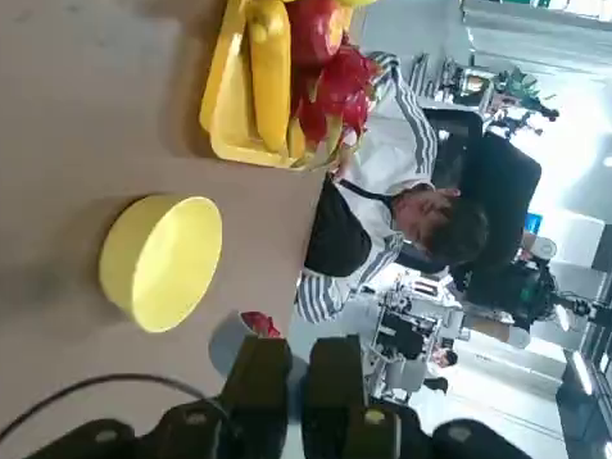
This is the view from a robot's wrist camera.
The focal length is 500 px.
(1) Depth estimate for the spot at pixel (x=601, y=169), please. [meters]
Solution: Roughly 5.77 m.
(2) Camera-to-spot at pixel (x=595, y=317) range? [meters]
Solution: About 2.08 m.
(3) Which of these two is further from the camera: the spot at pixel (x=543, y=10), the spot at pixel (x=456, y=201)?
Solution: The farther one is the spot at pixel (x=543, y=10).
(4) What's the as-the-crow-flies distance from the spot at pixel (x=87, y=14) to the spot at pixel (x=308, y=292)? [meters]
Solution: Just about 0.99 m.
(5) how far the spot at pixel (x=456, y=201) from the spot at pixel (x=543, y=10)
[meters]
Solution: About 5.37 m, straight-line.
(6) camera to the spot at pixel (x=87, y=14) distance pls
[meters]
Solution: That's 0.32 m.
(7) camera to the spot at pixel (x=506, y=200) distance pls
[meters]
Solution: About 1.34 m from the camera.
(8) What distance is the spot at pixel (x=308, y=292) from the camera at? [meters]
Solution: Somewhere near 1.26 m.
